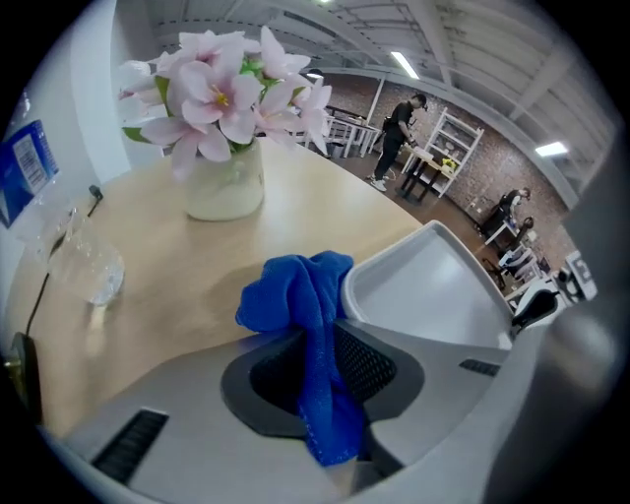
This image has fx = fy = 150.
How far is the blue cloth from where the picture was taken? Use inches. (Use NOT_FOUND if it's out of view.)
4.0
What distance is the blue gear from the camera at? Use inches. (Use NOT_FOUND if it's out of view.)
NOT_FOUND
